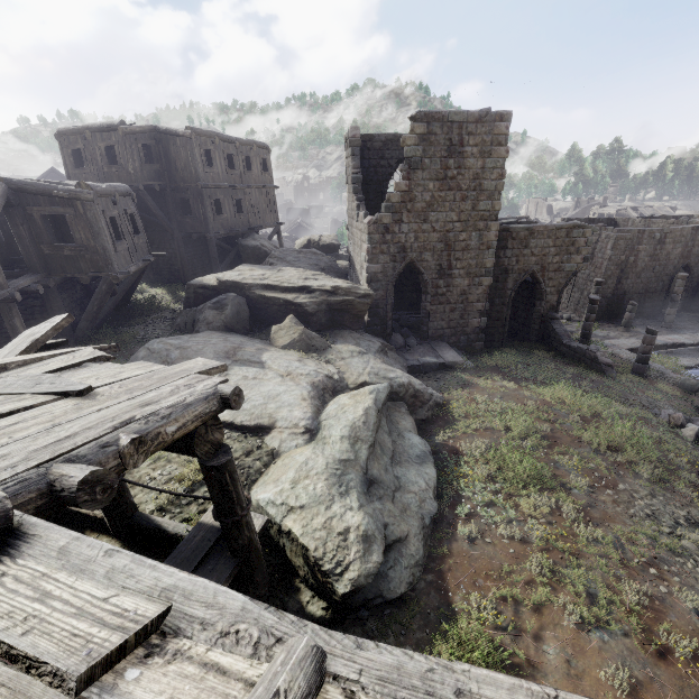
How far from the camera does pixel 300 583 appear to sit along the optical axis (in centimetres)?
603

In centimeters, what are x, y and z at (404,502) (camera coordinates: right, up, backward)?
(118, -327, -771)

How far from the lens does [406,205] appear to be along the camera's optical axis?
1518 centimetres

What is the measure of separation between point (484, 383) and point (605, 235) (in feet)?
67.2

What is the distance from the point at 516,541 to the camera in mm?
7113

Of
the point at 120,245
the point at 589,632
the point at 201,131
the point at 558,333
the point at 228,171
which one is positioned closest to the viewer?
the point at 589,632

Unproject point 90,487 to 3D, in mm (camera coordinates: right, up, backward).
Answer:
(-1813, -965, -2534)

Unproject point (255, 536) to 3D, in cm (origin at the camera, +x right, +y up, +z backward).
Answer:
(-134, -267, -514)

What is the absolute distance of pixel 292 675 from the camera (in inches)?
50.0

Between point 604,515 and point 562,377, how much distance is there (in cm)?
832

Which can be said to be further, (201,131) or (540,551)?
(201,131)

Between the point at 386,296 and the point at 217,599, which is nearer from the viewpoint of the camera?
the point at 217,599

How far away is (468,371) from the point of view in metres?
15.6

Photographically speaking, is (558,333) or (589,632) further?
(558,333)

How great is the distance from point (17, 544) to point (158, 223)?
2407 centimetres

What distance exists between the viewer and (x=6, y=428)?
2.98 m

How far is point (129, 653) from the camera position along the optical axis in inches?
53.0

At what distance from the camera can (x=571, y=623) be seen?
5.58 m

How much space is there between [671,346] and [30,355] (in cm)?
3086

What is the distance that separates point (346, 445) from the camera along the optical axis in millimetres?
7558

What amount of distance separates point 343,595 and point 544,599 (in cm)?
338

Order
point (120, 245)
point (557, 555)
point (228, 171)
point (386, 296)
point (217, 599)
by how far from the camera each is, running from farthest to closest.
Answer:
point (228, 171)
point (386, 296)
point (120, 245)
point (557, 555)
point (217, 599)

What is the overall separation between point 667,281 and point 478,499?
31.3 metres
